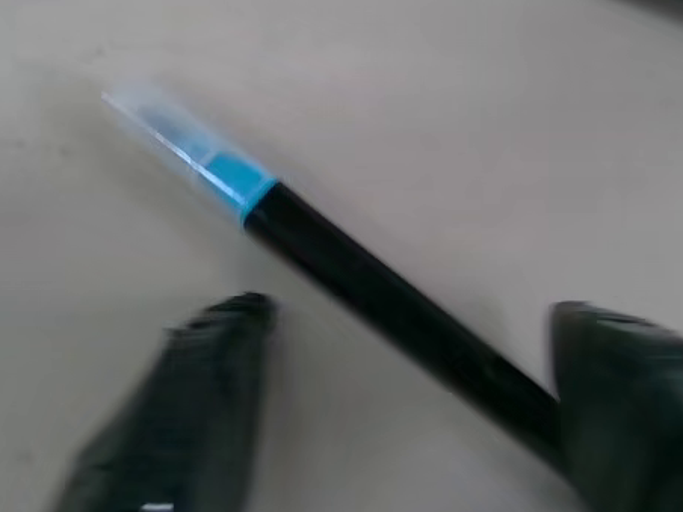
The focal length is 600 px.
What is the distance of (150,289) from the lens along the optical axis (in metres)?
0.10

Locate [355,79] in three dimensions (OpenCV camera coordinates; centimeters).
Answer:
(0.3, -3.4, 11.6)

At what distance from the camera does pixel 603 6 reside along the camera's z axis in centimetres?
13.1

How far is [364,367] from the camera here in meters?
0.10

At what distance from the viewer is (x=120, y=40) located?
112mm

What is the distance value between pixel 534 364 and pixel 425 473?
0.03 meters

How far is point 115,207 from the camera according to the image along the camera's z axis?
10.3 centimetres

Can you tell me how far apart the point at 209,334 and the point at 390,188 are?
0.05 meters

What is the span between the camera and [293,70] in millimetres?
114

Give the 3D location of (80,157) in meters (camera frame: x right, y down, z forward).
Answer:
(-0.046, -0.017, 0.105)

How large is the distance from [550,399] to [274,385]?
46mm

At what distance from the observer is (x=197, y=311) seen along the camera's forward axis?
0.324 ft

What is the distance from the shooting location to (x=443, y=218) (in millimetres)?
109

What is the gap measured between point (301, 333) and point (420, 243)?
0.087ft

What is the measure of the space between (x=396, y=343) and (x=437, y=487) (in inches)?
0.94

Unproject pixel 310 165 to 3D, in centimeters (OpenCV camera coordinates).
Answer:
(-0.5, -1.6, 10.9)

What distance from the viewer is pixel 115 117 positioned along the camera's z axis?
0.352 feet
